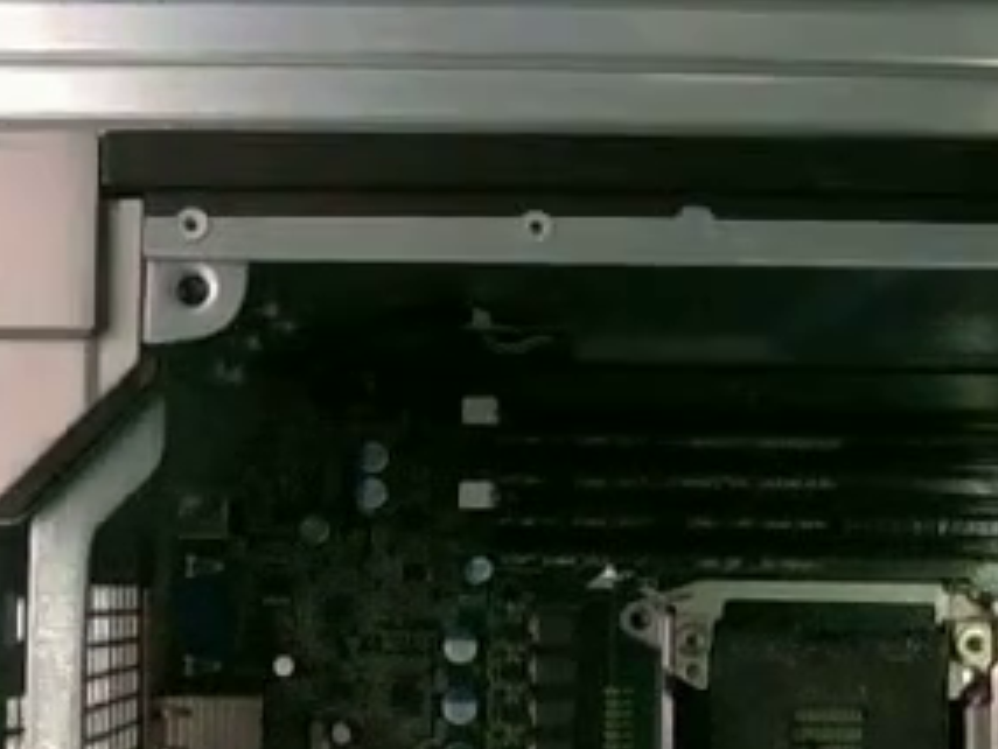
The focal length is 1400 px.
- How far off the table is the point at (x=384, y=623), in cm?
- 1.9 centimeters
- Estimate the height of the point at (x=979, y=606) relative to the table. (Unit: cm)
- 1.9 centimeters
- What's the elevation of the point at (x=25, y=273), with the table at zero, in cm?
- 16.9 centimeters
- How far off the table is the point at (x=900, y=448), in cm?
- 2.0 centimeters
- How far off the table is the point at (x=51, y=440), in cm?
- 16.5 centimeters
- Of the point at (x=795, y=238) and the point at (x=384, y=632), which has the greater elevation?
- the point at (x=795, y=238)
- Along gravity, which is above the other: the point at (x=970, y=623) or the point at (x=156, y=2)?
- the point at (x=970, y=623)
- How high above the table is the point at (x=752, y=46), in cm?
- 0.0 centimeters
